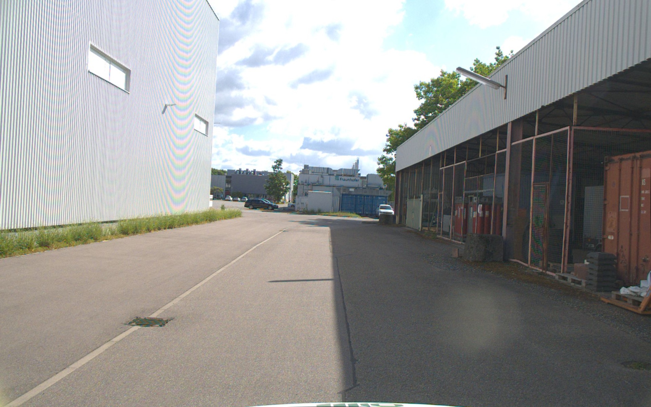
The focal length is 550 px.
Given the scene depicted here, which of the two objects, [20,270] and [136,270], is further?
[136,270]

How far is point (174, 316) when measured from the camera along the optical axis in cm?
752

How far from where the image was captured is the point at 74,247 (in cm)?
1432

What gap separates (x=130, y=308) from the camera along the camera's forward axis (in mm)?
7903

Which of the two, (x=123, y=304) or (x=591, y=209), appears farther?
(x=591, y=209)

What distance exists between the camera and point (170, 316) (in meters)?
7.52

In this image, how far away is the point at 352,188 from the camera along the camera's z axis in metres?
77.0

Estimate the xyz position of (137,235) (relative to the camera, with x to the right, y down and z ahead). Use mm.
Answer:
(-6740, 1168, 19054)

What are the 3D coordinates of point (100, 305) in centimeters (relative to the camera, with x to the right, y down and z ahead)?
(-332, 145, 790)

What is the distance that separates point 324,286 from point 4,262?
6449 millimetres

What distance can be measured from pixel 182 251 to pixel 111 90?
10.3 m

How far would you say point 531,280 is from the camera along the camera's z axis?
11.5 meters

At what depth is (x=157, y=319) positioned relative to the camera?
7.38 m

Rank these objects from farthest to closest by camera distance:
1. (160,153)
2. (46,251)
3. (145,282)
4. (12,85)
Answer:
(160,153), (12,85), (46,251), (145,282)

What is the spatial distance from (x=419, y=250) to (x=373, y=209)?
172 ft

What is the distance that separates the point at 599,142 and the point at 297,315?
81.3 feet

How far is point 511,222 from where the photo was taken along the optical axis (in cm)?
1581

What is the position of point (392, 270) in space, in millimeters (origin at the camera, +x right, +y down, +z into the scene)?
(1470, 1577, 12957)

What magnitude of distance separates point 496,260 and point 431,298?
6779mm

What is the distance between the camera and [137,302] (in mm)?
8374

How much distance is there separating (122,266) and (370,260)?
21.1 ft

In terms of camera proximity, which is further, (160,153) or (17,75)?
(160,153)

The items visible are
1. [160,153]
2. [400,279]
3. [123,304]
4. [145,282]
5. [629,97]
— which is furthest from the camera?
[160,153]
